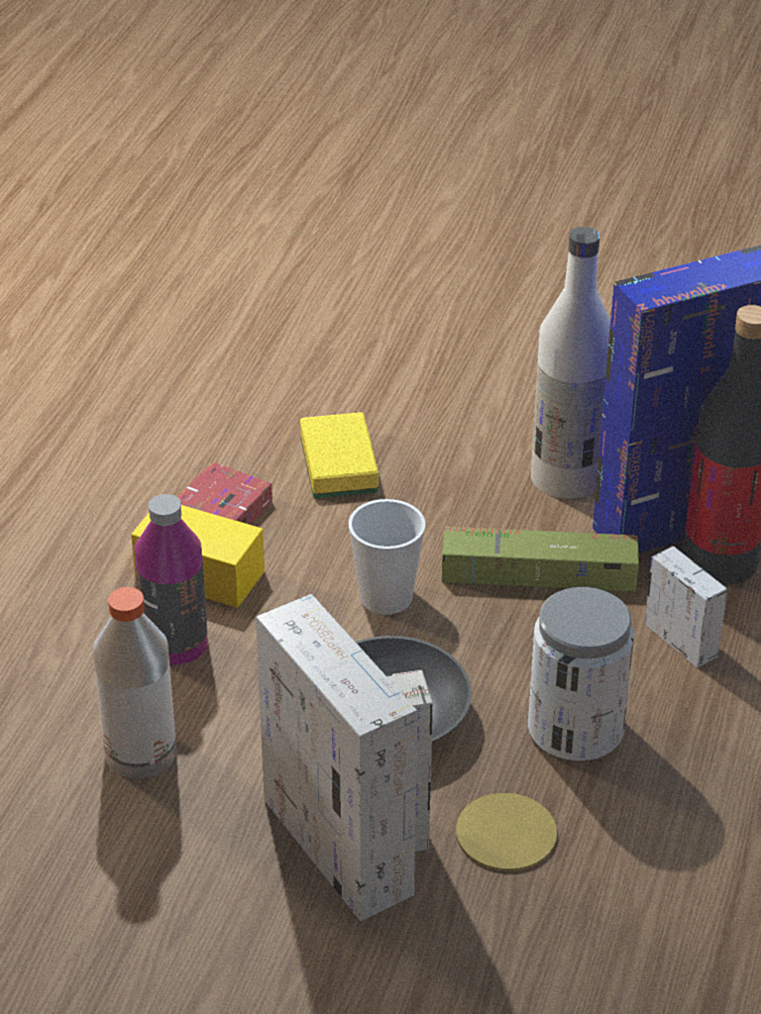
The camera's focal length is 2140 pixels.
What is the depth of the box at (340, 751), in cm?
188.5
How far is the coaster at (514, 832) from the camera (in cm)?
188.3
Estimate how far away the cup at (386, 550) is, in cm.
210.3
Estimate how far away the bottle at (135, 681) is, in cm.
187.6
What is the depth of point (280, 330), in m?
2.481
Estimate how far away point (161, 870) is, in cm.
185.2
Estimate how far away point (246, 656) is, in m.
2.060
